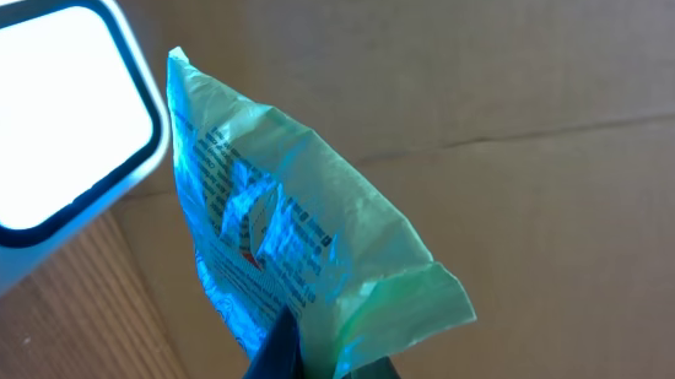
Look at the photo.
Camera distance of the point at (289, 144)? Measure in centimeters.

Its depth is about 8.7 centimeters.

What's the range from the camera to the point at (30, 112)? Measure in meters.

Somewhere near 0.127 meters.

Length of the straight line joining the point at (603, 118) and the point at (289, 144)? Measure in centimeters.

It's about 22.4 centimeters.

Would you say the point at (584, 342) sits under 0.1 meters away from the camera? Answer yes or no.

No.

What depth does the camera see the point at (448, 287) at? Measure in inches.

The point at (448, 287) sits about 2.8 inches away.

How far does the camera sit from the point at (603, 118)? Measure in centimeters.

Maybe 23.5 centimeters.

